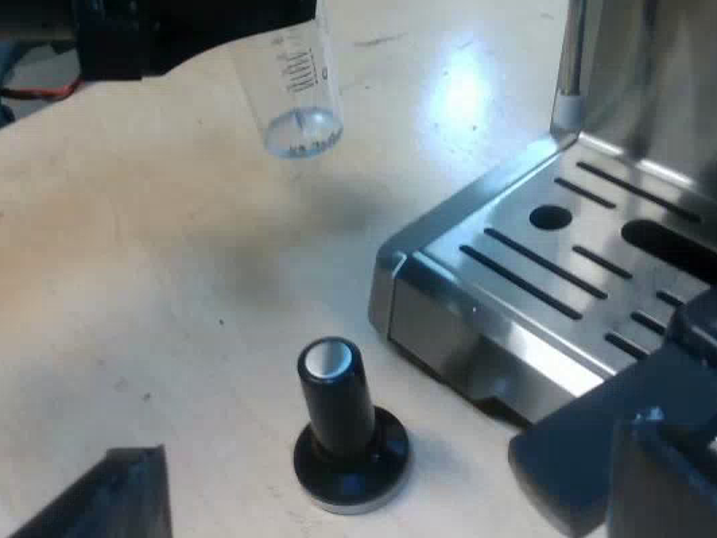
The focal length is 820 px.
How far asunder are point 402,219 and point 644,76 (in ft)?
0.517

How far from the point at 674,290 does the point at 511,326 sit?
0.066m

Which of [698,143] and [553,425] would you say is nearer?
[553,425]

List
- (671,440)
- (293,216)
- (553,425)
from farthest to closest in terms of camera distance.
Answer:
(293,216) > (553,425) > (671,440)

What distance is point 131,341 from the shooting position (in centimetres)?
42.7

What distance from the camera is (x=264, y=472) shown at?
1.167ft

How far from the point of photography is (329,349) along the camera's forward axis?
1.011 ft

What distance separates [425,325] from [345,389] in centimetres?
6.7

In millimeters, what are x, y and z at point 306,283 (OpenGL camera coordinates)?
(-28, -8, -441)

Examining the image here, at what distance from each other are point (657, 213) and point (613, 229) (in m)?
0.022

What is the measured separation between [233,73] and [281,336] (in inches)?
10.93

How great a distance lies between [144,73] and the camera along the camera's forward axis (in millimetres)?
306

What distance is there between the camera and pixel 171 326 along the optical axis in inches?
16.98

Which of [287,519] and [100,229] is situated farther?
[100,229]

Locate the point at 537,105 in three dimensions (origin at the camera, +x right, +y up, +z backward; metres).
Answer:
(0.115, 0.105, -0.535)

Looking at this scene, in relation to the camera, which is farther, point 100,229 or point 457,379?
point 100,229

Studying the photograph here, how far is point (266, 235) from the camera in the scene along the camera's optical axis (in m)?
0.476

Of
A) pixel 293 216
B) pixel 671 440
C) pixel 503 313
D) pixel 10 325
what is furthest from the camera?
pixel 293 216

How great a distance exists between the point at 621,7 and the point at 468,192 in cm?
10.3

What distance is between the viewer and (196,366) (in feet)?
1.339

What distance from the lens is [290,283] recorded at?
443 millimetres

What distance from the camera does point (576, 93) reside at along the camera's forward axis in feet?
1.200

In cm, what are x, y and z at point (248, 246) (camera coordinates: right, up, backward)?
(-6.2, 1.3, -47.1)
